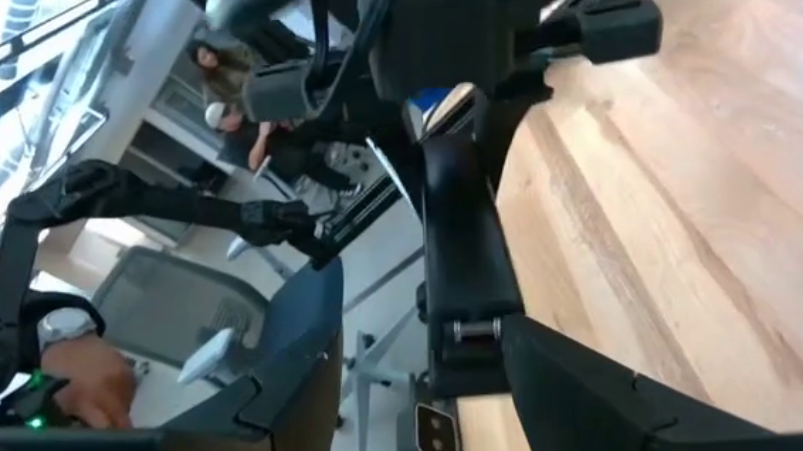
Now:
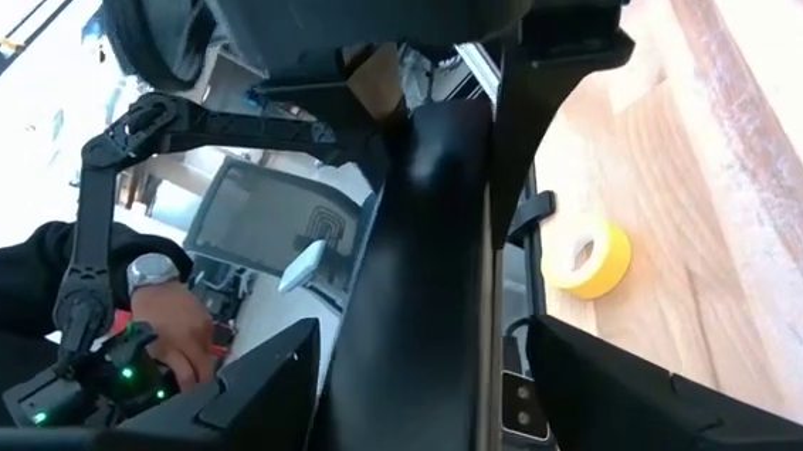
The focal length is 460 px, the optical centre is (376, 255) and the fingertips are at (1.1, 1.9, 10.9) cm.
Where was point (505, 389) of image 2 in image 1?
[420, 420]
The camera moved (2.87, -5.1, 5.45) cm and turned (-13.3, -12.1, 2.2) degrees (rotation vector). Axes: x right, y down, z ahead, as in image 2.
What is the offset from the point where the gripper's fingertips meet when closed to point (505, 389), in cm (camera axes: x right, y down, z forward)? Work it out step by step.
In image 1: (420, 420)
Lens distortion: small
Corrected for the turn = (420, 420) rotated by (13.3, 12.1, -2.2) degrees = (521, 307)
Disparity in y = 307 − 389 = -82 px
Pixels from centre = 307 − 255 = 52 px
Depth = (focal length × move down − pixels from centre × move ahead) / disparity = (460 × (-5.1) − 52 × 5.45) / (-82) = (-2346 − 283.4) / (-82) = -2629.4 / (-82) = 32.1 cm
Right of the camera = (x − centre x) × depth / focal length = (505 − 376) × 32.1 / 460 = 9.0 cm
Down from the camera = (y − centre y) × depth / focal length = (389 − 255) × 32.1 / 460 = 9.4 cm
From the fingertips = (right, down, depth) − fingertips = (9.0, 9.4, 32.1) − (1.1, 1.9, 10.9) = (7.9, 7.5, 21.2) cm
Between the fingers? no
